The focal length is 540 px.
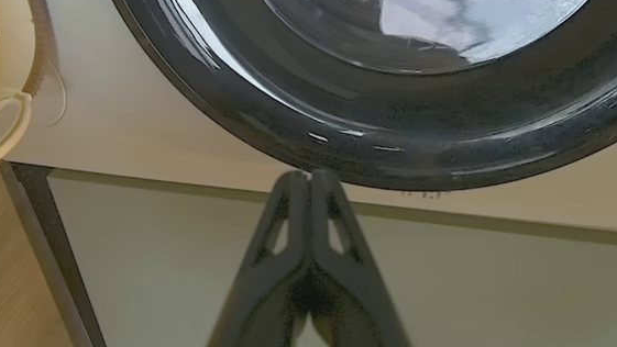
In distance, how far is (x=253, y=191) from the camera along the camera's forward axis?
55.1cm

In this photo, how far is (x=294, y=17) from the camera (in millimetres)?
428

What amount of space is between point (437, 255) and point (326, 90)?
0.706 ft

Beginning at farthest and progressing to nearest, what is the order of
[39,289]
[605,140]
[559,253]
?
[39,289] > [559,253] > [605,140]

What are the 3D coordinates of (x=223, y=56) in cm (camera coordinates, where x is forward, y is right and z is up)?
(43.2, -7.0, 9.5)

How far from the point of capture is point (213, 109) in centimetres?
45.2

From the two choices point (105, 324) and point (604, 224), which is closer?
point (604, 224)

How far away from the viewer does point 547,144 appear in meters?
0.408

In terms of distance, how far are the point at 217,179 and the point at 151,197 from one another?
90mm

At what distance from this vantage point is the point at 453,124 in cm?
42.5

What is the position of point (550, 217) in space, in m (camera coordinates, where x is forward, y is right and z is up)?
(0.484, 0.215, -0.040)

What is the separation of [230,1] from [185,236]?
299 millimetres

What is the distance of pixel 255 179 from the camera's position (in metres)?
0.540

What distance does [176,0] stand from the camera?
41.1 cm

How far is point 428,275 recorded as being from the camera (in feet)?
1.855

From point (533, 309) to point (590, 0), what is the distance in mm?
323

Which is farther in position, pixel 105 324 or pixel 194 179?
pixel 105 324

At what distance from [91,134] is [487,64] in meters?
0.395

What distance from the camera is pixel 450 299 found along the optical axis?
581mm

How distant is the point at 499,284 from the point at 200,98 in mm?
347

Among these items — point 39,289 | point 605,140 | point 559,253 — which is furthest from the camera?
point 39,289

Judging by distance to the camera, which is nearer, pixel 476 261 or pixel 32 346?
pixel 476 261

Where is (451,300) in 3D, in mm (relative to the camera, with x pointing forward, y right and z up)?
(580, 149, -132)
